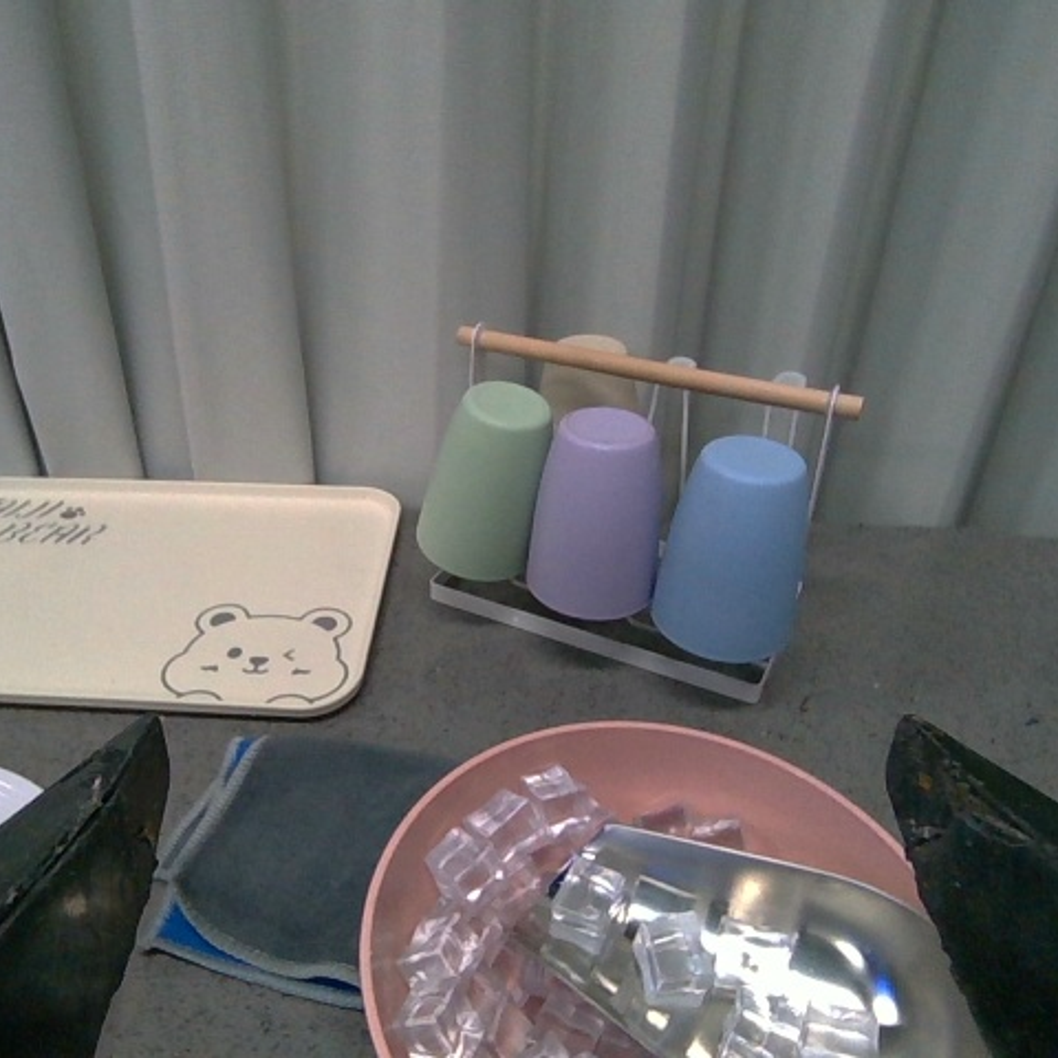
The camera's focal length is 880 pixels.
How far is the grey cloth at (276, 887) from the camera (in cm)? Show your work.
Physical size ≈ 12.8 cm
Endpoints: (242, 978), (333, 739)
Apparent size = √((333 - 242)² + (978 - 739)²) = 256 px
Distance = focal length × physical size / apparent size = 880 × 12.8 / 256 = 44.0 cm
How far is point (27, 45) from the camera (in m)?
0.567
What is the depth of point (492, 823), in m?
0.349
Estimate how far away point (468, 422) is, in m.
0.508
